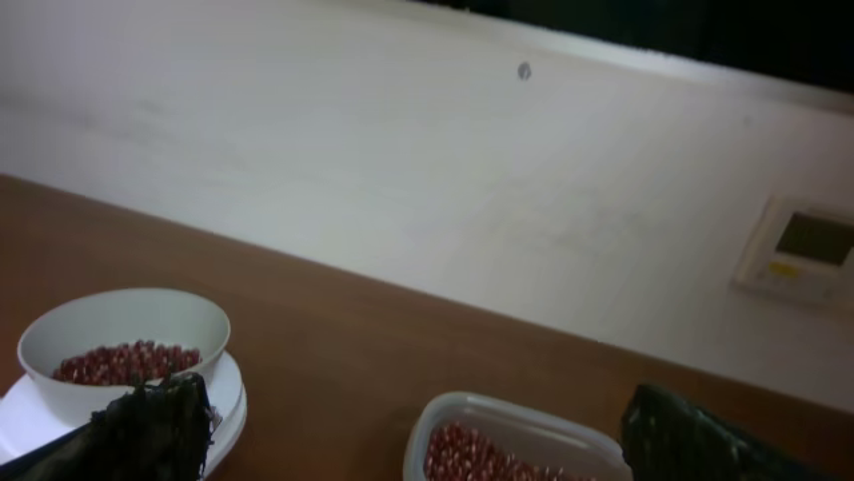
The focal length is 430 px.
Can you see if the bowl at (167, 315) is left of the fingertips? Reply YES or NO.

YES.

Operator here: in the gripper camera, should I jog up or down to aim at the scale at (31, 426)? Use a full sentence.

Judging by the wrist camera, the tool tip reaches alignment with the scale at (31, 426) by moving down.

how much to nudge the hand left or right for the scale at (31, 426)
Use centimetres. Use a full sentence.

With respect to the gripper tips, the lateral displacement of the scale at (31, 426) is 24.3 centimetres to the left.

